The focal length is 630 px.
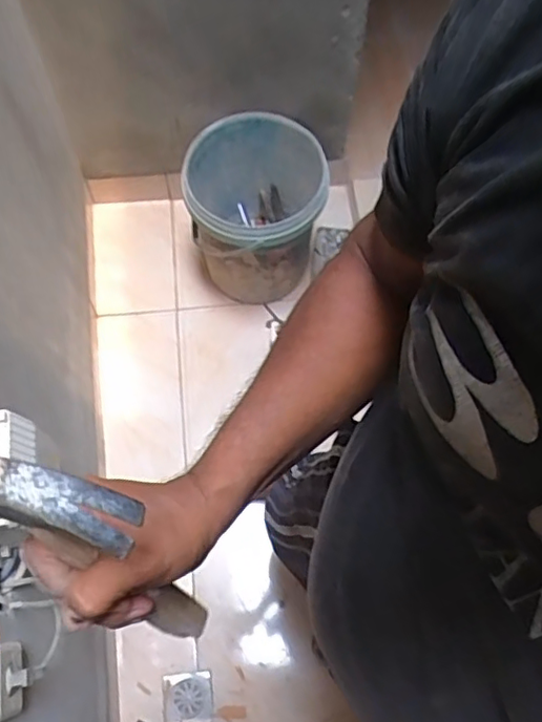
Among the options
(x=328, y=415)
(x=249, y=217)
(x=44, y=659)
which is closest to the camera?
(x=328, y=415)

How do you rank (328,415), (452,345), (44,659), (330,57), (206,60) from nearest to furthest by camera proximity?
(452,345) < (328,415) < (44,659) < (206,60) < (330,57)

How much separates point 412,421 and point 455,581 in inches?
3.27

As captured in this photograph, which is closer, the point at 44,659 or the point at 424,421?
the point at 424,421

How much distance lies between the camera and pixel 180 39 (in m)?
1.150

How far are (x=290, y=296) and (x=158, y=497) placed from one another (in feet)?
4.218

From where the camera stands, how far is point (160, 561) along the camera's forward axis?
35.4 centimetres

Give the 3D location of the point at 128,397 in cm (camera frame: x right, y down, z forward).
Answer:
(-34.6, 8.8, 151.1)

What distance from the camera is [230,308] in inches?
64.91

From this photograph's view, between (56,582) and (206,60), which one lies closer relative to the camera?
(56,582)

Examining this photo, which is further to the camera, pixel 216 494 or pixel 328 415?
pixel 328 415

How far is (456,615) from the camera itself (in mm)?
314

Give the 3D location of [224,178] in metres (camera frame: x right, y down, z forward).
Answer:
(-0.112, -0.433, 1.510)

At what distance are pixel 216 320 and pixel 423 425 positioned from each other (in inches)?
52.38

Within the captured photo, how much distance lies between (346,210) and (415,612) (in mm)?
1537

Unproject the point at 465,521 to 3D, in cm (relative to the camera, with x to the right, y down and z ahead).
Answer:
(9.5, 7.8, 30.8)

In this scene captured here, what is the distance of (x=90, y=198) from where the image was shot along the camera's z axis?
1709 millimetres

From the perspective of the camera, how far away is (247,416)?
0.429m

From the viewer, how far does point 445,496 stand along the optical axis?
318 millimetres

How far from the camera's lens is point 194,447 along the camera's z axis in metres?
1.515

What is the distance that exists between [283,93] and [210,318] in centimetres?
55.4

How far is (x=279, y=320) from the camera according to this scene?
5.088 feet

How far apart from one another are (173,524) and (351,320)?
0.189m
